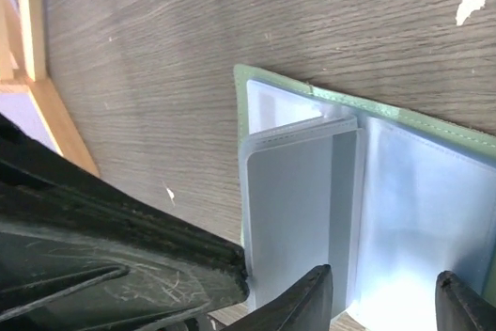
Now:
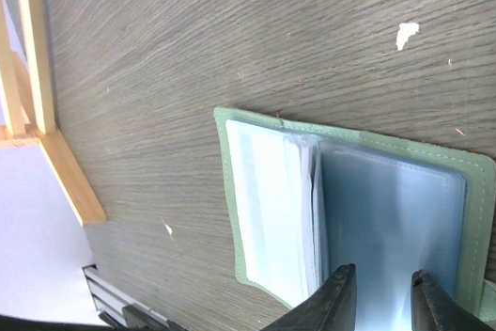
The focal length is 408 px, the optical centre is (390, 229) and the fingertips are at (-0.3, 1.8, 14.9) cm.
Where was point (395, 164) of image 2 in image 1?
[436, 148]
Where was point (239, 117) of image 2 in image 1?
[262, 77]
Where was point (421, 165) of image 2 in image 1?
[463, 152]
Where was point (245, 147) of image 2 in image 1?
[266, 110]
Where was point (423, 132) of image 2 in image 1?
[475, 115]
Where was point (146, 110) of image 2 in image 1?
[153, 65]
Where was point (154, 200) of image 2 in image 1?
[156, 162]
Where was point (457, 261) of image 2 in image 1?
[491, 256]
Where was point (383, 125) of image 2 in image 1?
[430, 104]
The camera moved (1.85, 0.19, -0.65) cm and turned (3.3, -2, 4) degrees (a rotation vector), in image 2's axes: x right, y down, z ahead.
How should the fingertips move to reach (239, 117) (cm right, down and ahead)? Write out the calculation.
Match in image 1: (262, 77)
Lens distortion: small
Without the rotation = (262, 77) rotated by (-3.3, 2, -4) degrees = (271, 113)
Parallax in x = 271 - 239 = 32 px
Pixels from centre = 271 - 390 = -119 px
Depth = (focal length * move right - pixels from centre * move ahead) / parallax = (408 * 1.85 - (-119) * (-0.65)) / 32 = (754.8 - 77.35) / 32 = 677.45 / 32 = 21.2 cm
Right of the camera = (x - centre x) * depth / focal length = (239 - 390) * 21.2 / 408 = -7.8 cm
Down from the camera = (y - centre y) * depth / focal length = (117 - 229) * 21.2 / 408 = -5.8 cm
Offset = (right, down, depth) - fingertips = (-7.8, -5.8, 21.2) - (-0.3, 1.8, 14.9) = (-7.5, -7.6, 6.3) cm
Between the fingers? no
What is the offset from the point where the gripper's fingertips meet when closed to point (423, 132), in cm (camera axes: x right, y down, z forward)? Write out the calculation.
Match in image 1: (475, 115)
Lens distortion: small
Without the rotation = (475, 115) rotated by (-3.3, 2, -4) degrees = (481, 133)
Parallax in x = 481 - 423 = 58 px
Pixels from centre = 481 - 390 = 91 px
Depth = (focal length * move right - pixels from centre * move ahead) / parallax = (408 * 1.85 - 91 * (-0.65)) / 58 = (754.8 - (-59.15)) / 58 = 813.95 / 58 = 14.0 cm
Right of the camera = (x - centre x) * depth / focal length = (423 - 390) * 14.0 / 408 = 1.1 cm
Down from the camera = (y - centre y) * depth / focal length = (132 - 229) * 14.0 / 408 = -3.3 cm
Offset = (right, down, depth) - fingertips = (1.1, -3.3, 14.0) - (-0.3, 1.8, 14.9) = (1.4, -5.1, -0.9) cm
Between the fingers? no
